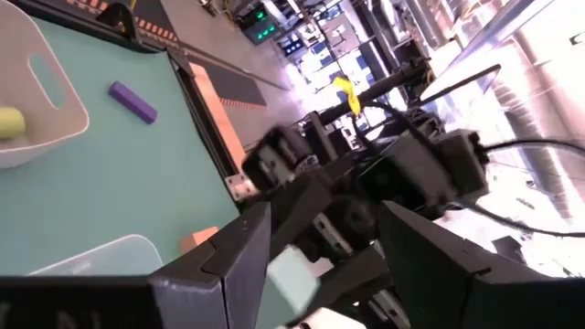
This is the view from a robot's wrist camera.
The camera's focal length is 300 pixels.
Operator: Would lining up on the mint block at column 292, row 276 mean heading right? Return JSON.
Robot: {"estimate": false}
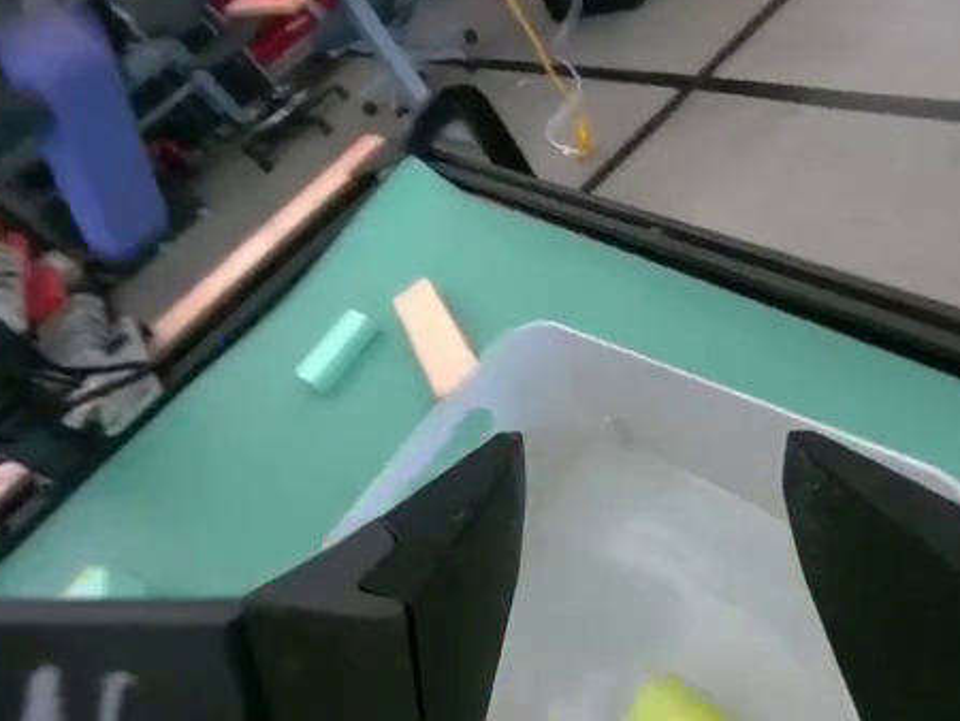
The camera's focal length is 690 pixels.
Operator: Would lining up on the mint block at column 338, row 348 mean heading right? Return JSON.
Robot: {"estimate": false}
